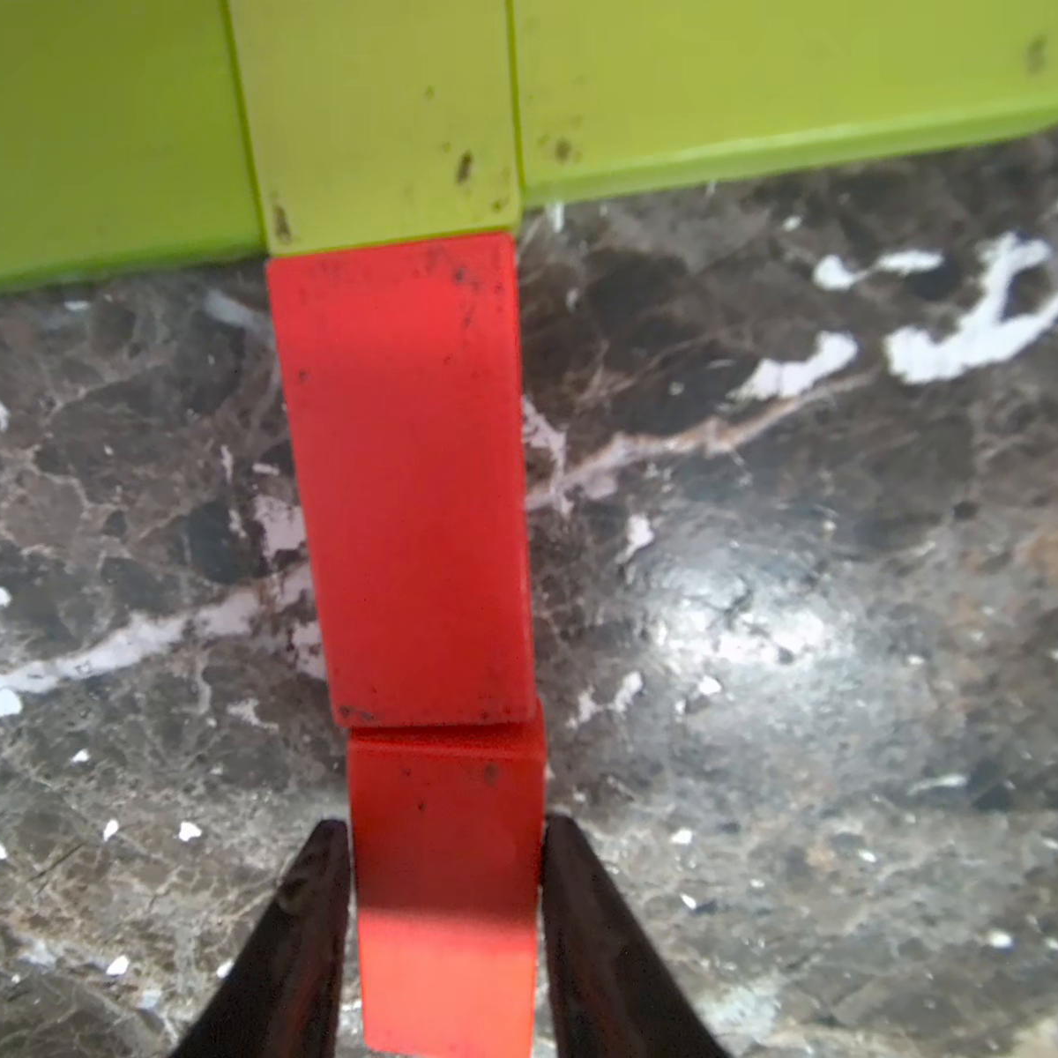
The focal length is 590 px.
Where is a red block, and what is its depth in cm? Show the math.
Position in the image: (394, 321)
Edges: (388, 246), (440, 724)
Size in pixels = √((440 - 388)² + (724 - 246)²) = 481 px
Actual size ≈ 5.9 cm
Depth = focal length × actual size / size in pixels = 590 × 5.9 / 481 = 7.2 cm
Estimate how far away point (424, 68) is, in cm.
6.3
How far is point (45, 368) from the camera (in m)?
0.092
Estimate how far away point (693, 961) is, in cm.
11.1
